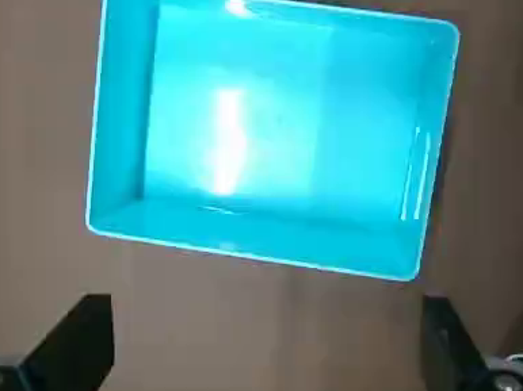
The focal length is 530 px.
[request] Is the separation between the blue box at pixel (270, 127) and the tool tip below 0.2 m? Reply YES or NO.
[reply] NO.
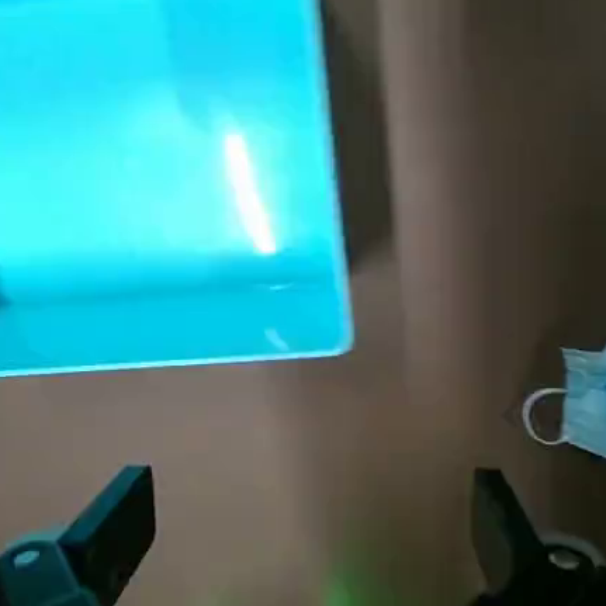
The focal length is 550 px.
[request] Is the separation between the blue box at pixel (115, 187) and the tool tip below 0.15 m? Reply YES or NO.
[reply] NO.
